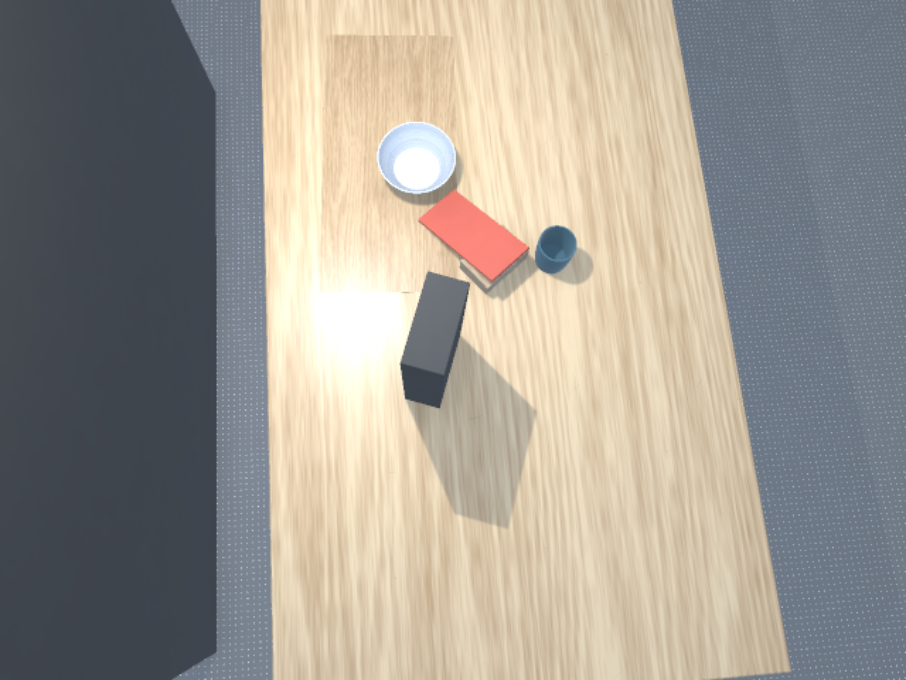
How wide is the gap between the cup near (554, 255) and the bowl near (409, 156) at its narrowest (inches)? approximately 6 in
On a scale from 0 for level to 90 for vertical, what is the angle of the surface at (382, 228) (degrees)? approximately 0°
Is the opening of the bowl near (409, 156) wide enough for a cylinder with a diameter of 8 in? no
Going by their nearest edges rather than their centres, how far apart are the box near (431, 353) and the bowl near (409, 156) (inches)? approximately 8 in
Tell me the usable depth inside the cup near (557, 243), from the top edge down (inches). approximately 2 in
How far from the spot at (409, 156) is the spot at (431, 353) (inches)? approximately 17 in
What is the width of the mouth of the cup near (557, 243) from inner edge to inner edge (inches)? approximately 2 in
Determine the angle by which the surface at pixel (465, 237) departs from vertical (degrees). approximately 72°
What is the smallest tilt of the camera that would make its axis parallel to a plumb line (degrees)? approximately 14°
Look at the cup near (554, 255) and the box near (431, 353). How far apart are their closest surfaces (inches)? approximately 6 in
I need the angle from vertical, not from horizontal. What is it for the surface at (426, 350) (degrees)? approximately 90°
